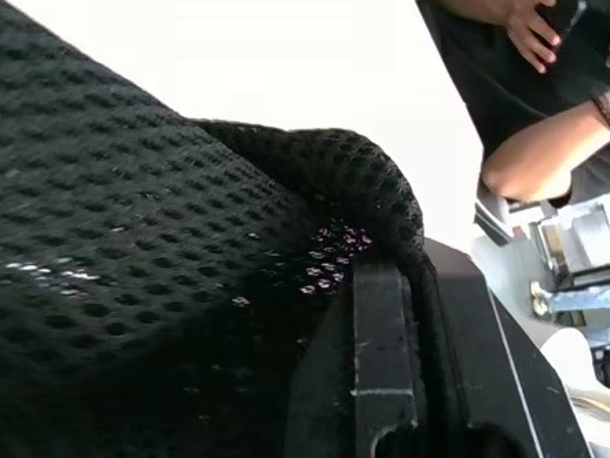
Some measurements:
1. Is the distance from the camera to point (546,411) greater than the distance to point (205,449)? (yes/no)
No
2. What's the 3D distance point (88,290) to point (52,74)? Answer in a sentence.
Point (88,290) and point (52,74) are 32 millimetres apart.
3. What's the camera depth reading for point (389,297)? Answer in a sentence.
The distance between the camera and point (389,297) comes out to 71 millimetres.
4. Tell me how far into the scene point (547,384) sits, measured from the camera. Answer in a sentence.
Point (547,384) appears at a camera distance of 61 millimetres.
